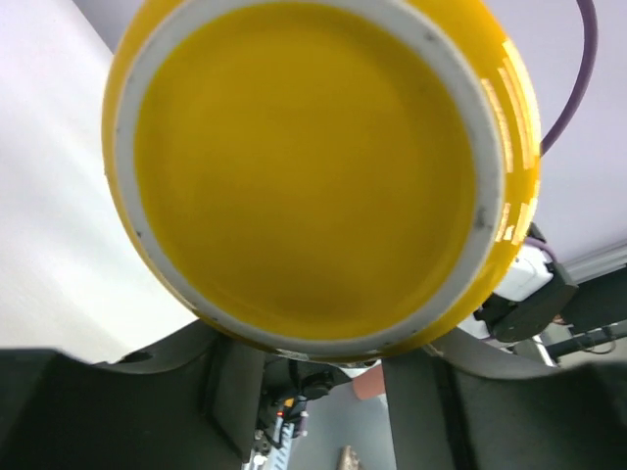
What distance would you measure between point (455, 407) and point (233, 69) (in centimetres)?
6.5

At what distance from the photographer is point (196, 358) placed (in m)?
0.072

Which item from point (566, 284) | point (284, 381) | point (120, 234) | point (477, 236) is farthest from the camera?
point (284, 381)

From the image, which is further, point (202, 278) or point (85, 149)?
point (85, 149)

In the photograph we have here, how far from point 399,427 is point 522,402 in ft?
0.213

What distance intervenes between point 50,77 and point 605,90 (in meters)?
0.834

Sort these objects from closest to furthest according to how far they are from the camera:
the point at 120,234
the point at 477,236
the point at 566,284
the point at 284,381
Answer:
the point at 477,236, the point at 566,284, the point at 120,234, the point at 284,381

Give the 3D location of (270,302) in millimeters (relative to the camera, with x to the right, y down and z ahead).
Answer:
(-10, 14, 80)

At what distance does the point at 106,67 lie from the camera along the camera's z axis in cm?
59.4

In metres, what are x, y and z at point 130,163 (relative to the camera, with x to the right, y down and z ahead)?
(-0.035, -0.014, 0.071)

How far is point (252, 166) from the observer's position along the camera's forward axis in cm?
7.0

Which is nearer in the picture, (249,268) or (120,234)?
(249,268)

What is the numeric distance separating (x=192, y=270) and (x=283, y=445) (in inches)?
22.94

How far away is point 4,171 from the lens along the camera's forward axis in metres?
0.383

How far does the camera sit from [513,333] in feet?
1.470

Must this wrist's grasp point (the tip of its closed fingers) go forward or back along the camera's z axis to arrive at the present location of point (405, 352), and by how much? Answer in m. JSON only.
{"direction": "back", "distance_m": 0.068}

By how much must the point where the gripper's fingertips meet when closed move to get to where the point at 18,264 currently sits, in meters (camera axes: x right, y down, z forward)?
(-0.284, 0.008, 0.207)

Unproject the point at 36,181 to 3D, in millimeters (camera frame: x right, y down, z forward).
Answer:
(-304, -58, 408)

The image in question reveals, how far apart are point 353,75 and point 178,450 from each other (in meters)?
0.069

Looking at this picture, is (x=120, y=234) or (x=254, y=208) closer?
(x=254, y=208)

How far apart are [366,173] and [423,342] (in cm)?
3.9

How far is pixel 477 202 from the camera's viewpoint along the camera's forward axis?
6.1 centimetres

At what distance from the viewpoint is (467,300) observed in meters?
0.070

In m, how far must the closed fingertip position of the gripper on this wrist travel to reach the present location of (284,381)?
0.449

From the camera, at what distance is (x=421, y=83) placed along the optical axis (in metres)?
0.058

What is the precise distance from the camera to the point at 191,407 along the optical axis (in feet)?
0.209

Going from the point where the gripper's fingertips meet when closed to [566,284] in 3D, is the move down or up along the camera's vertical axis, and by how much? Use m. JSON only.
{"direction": "down", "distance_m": 0.031}
